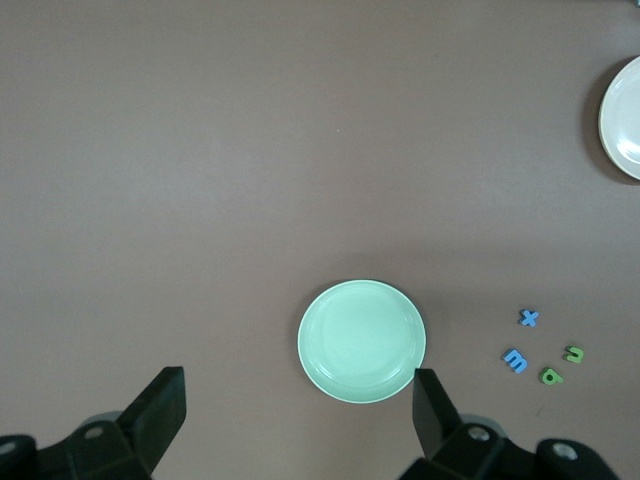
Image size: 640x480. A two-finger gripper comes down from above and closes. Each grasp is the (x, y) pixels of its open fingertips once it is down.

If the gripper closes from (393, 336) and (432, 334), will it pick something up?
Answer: Yes

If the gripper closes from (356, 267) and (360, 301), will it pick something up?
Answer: Yes

